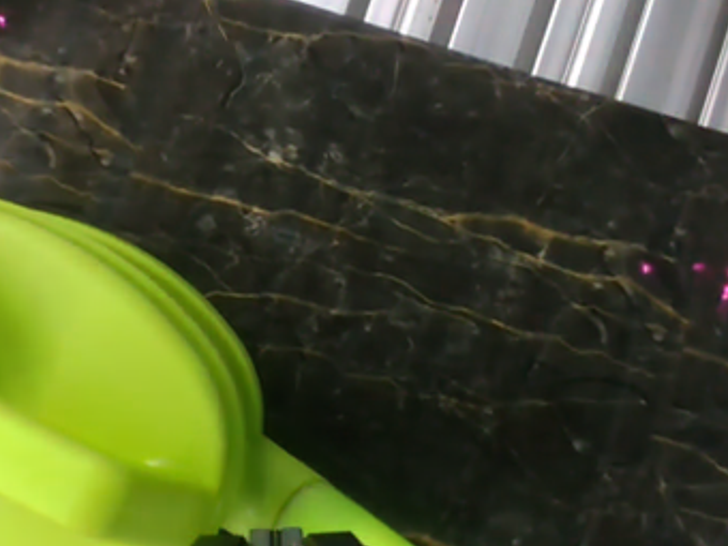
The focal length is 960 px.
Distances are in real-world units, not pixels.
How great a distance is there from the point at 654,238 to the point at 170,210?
216 millimetres

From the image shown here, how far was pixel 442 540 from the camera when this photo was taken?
42.6cm

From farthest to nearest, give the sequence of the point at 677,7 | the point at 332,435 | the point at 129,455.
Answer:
the point at 677,7, the point at 332,435, the point at 129,455

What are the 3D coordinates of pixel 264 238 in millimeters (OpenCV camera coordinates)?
(-44, -15, 429)

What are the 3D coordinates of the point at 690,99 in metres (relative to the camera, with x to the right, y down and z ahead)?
(0.146, -0.078, 0.450)

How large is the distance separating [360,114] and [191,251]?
0.098 meters

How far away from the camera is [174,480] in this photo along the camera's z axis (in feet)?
0.900

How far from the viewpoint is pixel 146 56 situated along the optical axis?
1.410 feet

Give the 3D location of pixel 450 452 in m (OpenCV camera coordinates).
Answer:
(0.038, 0.079, 0.429)

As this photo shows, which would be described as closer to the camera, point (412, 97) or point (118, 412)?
point (118, 412)

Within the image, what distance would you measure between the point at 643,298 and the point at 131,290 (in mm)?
245

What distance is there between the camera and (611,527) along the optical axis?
0.432m

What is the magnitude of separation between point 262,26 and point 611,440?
0.240 meters

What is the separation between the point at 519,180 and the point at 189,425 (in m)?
0.216

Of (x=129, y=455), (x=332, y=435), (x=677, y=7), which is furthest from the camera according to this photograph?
(x=677, y=7)

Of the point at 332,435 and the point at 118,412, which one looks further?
the point at 332,435

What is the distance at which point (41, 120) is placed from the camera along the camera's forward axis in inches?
16.69

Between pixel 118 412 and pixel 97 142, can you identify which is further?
pixel 97 142

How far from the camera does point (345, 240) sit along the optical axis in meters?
0.432

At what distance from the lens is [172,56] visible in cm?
43.1

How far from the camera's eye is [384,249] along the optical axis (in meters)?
0.433

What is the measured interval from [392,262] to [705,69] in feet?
0.545

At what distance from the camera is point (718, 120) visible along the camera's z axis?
1.475 ft
